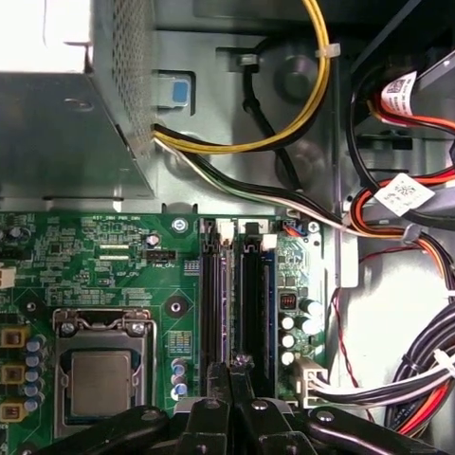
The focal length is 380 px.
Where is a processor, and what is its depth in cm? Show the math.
Pixel: (102, 384)
Opposite edges: (69, 384), (132, 384)
Size in pixels = 132 - 69 = 63 px
True size ≈ 3.1 cm
Depth = focal length · true size / size in pixels = 380 · 3.1 / 63 = 18.7 cm
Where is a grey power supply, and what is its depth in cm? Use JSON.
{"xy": [8, 133], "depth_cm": 9.2}
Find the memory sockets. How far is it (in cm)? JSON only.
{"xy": [212, 285], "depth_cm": 19.7}
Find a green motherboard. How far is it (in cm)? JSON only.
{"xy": [121, 257], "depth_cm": 19.9}
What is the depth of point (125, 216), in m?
0.200
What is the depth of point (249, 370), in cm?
18.7
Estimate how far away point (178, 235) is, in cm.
20.1
